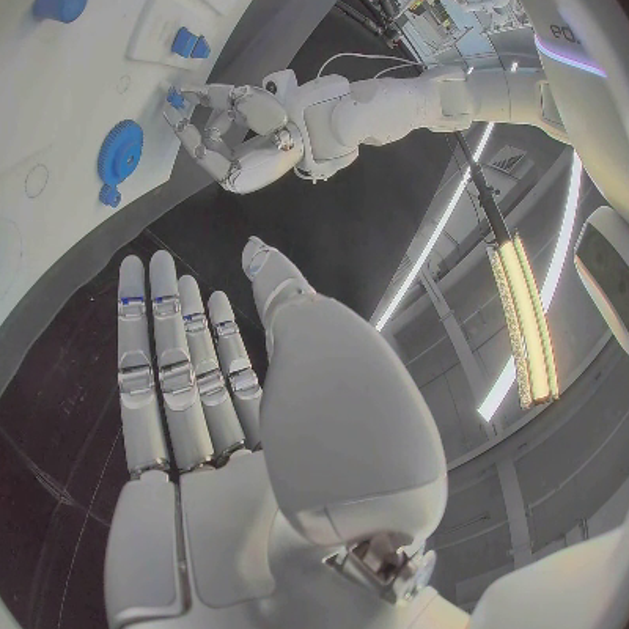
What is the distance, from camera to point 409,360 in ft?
8.143

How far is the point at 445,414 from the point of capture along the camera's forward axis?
6.434ft

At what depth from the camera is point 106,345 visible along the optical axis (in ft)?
1.740

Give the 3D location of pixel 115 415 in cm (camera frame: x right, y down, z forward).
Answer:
(-66.6, 27.7, 48.1)

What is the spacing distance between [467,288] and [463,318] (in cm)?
30.9

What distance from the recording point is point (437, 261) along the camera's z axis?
2735mm

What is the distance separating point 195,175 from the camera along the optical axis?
16.80 inches

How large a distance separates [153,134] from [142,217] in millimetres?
154

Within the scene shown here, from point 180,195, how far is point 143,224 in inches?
5.35

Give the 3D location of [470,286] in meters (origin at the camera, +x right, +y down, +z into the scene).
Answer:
(1.877, -0.269, 2.170)

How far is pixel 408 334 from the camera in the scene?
257.9cm

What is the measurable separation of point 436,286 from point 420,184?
56.91 inches

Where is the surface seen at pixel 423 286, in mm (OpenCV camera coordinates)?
(1391, -281, 2514)

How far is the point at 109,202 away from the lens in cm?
15.2

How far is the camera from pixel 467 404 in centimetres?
180.7

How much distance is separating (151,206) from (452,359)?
259.8cm

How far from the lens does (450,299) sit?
2.329 m
